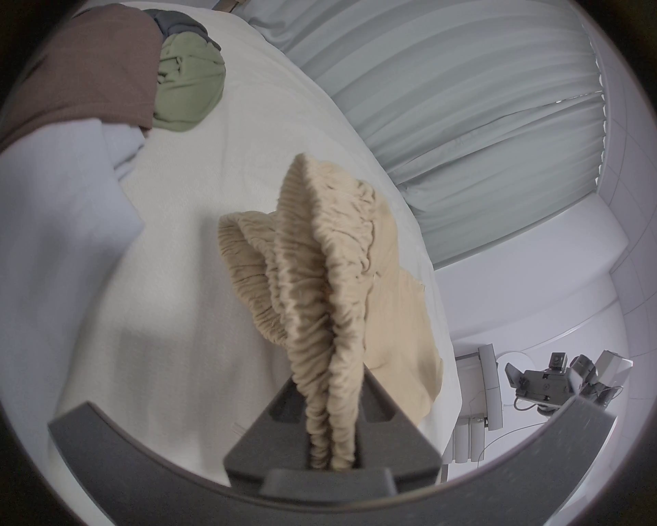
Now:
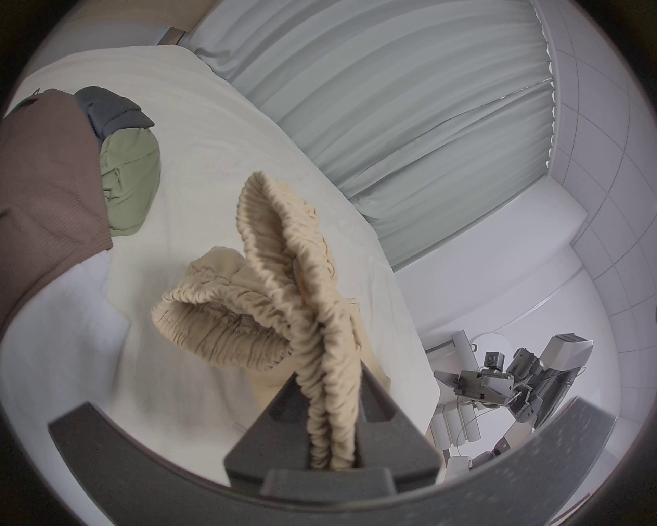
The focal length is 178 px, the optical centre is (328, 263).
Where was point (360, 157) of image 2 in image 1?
[414, 142]
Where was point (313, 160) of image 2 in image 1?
[365, 140]
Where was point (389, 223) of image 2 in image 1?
[435, 218]
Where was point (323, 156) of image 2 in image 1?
[375, 137]
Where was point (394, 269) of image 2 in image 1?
[435, 267]
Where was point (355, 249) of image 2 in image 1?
[406, 233]
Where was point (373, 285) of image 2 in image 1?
[421, 275]
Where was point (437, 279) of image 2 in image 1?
[474, 285]
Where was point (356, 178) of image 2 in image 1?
[407, 165]
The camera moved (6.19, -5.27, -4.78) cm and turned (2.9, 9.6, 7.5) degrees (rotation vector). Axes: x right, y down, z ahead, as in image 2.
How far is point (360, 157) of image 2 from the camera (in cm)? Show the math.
In image 1: (414, 142)
Lens distortion: too large to triangulate
Estimated depth ≈ 111.1 cm
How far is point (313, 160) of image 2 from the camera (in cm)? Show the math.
In image 1: (365, 140)
Lens distortion: too large to triangulate
Estimated depth ≈ 106.4 cm
